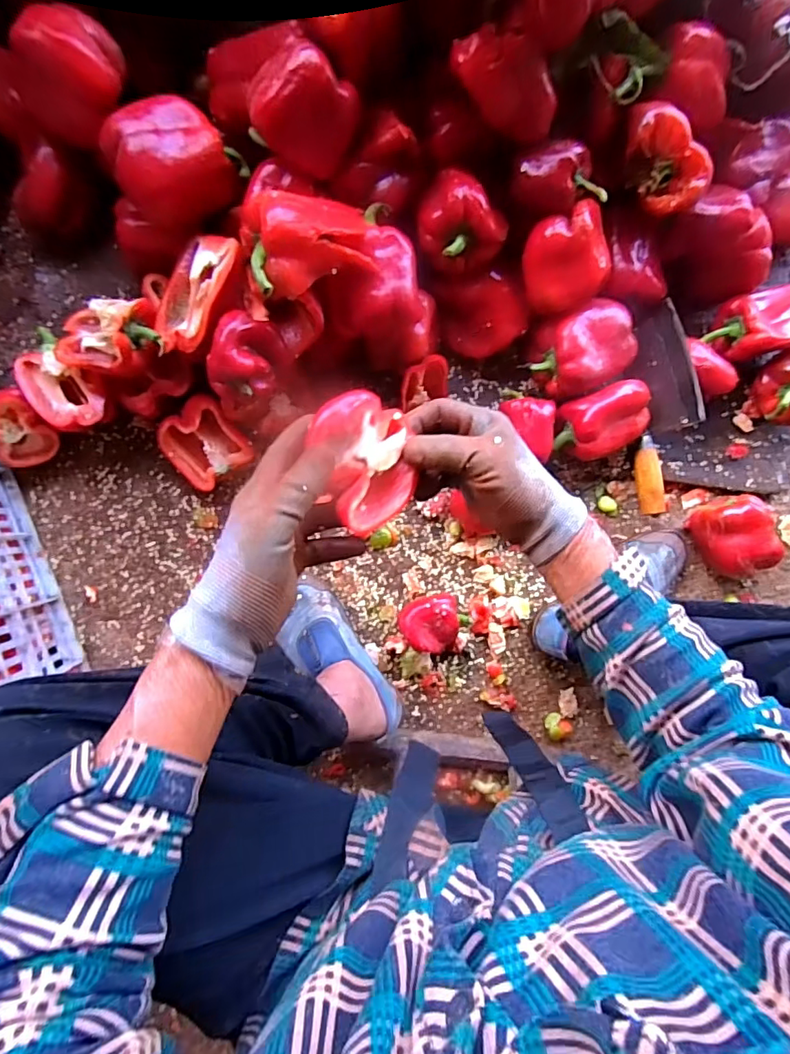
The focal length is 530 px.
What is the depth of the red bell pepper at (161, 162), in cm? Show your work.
Edge pixels: (131, 103), (197, 225)
Actual size: about 13.8 cm
Apparent size = sqrt((197 - 131)^2 + (225 - 103)^2) = 139 px
Distance from the camera = focal length * actual size / apparent size = 530 * 13.8 / 139 = 52.6 cm
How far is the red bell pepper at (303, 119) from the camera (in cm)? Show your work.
Edge pixels: (260, 68), (344, 160)
Actual size: about 11.3 cm
Apparent size = sqrt((344 - 260)^2 + (160 - 68)^2) = 125 px
Distance from the camera = focal length * actual size / apparent size = 530 * 11.3 / 125 = 47.9 cm
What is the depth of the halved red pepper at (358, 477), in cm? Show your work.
Edge pixels: (341, 394), (386, 524)
Actual size: about 9.6 cm
Apparent size = sqrt((386 - 341)^2 + (524 - 394)^2) = 138 px
Distance from the camera = focal length * actual size / apparent size = 530 * 9.6 / 138 = 36.9 cm
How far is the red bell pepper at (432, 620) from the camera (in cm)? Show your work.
Edge pixels: (397, 624), (459, 624)
Actual size: about 7.8 cm
Apparent size = 459 - 397 = 62 px
Distance from the camera = focal length * actual size / apparent size = 530 * 7.8 / 62 = 66.7 cm
